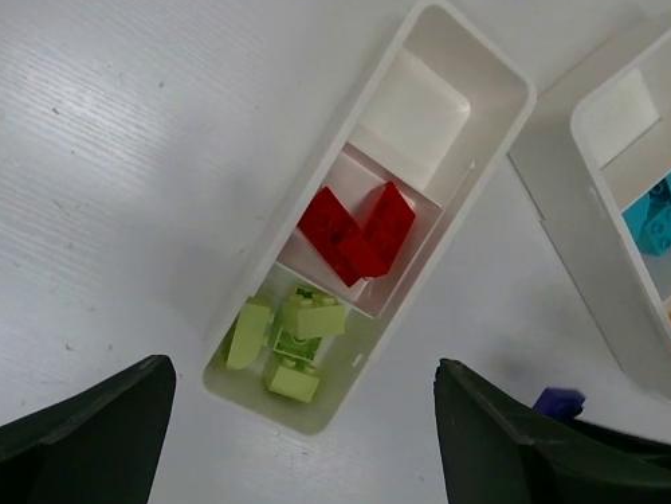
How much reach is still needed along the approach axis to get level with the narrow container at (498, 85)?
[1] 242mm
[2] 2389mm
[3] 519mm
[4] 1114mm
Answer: 1
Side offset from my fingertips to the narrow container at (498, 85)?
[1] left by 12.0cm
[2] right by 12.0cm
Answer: 2
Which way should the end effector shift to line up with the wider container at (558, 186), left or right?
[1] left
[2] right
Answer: 2
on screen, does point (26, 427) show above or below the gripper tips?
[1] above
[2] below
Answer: 2
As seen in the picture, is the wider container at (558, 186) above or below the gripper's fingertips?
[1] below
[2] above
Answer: 2
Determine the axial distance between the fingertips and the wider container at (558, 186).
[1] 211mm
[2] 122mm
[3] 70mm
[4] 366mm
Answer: 1
